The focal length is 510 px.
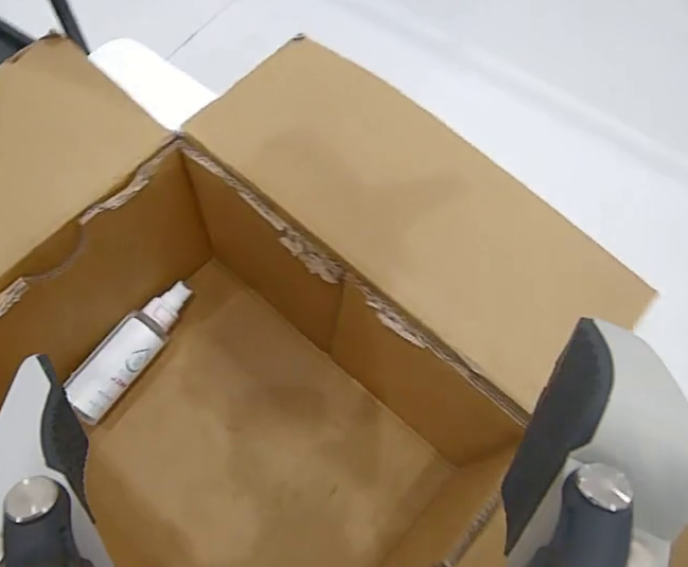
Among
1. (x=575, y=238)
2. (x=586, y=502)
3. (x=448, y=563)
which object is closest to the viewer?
(x=586, y=502)

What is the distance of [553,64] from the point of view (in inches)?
56.85

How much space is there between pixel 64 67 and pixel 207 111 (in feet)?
0.334

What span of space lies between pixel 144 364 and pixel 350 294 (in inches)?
7.75

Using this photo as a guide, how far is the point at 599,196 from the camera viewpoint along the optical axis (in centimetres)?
126.9

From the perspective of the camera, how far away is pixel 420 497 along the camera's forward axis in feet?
1.302

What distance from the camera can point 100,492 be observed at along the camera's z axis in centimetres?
38.9

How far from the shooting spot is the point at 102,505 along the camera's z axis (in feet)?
1.264

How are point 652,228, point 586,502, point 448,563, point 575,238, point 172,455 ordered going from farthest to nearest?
point 652,228, point 172,455, point 575,238, point 448,563, point 586,502

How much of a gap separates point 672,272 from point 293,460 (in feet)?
3.749

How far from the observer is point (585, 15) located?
5.041ft

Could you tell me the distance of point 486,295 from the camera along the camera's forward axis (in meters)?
0.300

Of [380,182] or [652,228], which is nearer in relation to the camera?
[380,182]

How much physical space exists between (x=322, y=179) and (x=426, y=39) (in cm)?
130.3

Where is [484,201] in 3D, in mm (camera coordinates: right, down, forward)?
(86, -48, 323)

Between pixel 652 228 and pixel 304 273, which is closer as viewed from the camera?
pixel 304 273

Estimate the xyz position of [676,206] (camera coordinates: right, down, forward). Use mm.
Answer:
(825, -184, 1274)

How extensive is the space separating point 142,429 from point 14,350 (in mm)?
121

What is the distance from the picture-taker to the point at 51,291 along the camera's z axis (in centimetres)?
33.3

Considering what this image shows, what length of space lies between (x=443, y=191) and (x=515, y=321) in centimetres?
9.2

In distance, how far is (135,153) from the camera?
333mm

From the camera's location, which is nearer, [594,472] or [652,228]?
[594,472]

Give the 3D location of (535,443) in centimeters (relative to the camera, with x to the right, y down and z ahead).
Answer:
(3.5, 3.1, 9.5)
